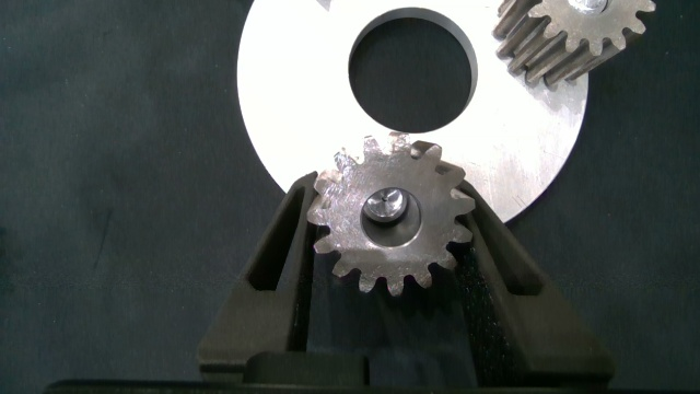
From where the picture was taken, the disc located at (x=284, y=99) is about 13.7 cm away.
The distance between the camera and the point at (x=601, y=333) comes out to 13.8 cm.
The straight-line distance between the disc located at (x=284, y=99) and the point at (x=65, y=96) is 9.2 cm.
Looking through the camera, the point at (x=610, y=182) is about 14.2 cm away.
